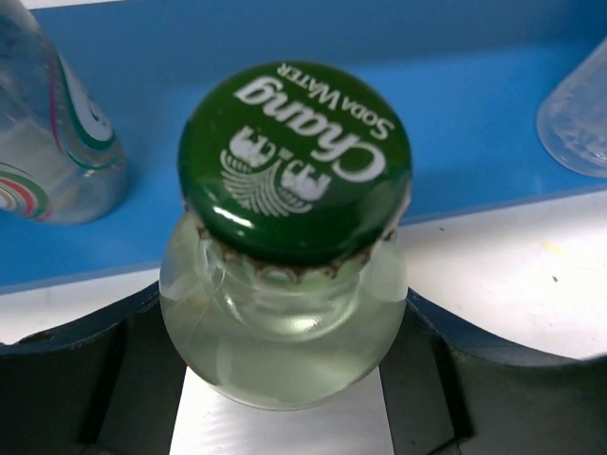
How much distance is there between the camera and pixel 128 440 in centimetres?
8.7

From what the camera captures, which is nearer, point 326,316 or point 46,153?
point 326,316

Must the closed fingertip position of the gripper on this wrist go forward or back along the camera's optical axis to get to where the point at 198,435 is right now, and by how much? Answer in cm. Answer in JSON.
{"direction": "forward", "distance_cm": 2.6}

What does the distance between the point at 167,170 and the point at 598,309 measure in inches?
10.07

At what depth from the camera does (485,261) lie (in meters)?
0.212

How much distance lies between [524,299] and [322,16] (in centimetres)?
22.7

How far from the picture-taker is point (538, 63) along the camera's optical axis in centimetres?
25.5

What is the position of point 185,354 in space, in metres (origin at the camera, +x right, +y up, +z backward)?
(-0.029, -0.032, -0.093)

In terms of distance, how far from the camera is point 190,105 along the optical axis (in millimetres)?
231

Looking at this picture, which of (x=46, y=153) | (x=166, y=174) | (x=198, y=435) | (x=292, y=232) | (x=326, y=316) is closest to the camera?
(x=292, y=232)

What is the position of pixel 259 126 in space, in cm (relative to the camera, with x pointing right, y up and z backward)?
(-0.8, 1.9, -6.7)

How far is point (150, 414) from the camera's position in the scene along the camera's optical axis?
0.324 feet

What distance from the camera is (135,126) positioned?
224 mm

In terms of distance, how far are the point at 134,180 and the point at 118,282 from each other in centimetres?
5.8

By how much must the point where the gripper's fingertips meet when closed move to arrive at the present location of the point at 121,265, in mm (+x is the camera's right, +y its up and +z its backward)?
(-89, -1, -46)

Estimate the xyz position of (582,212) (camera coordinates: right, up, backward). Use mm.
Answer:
(172, 11, -225)

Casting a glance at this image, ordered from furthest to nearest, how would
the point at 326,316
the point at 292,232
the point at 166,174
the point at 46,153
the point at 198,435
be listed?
1. the point at 166,174
2. the point at 198,435
3. the point at 46,153
4. the point at 326,316
5. the point at 292,232

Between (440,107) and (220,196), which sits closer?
(220,196)

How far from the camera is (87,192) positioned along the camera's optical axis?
17.7 centimetres

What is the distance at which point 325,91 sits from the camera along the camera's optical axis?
0.071 meters

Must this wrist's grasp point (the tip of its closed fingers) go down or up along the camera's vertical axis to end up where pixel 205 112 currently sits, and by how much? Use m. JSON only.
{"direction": "up", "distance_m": 0.040}

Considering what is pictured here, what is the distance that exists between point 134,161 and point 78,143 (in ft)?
0.201

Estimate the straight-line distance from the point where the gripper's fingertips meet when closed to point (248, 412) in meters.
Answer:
0.080

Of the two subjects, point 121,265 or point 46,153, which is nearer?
point 46,153

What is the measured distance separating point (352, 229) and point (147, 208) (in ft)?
0.567

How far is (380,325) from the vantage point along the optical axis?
94mm

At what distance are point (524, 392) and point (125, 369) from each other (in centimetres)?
8.0
